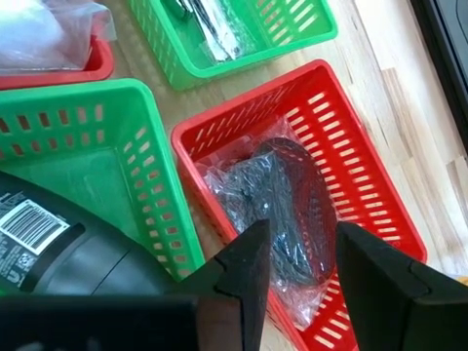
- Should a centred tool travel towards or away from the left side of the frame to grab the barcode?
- towards
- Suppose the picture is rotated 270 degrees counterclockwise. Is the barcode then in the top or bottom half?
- top
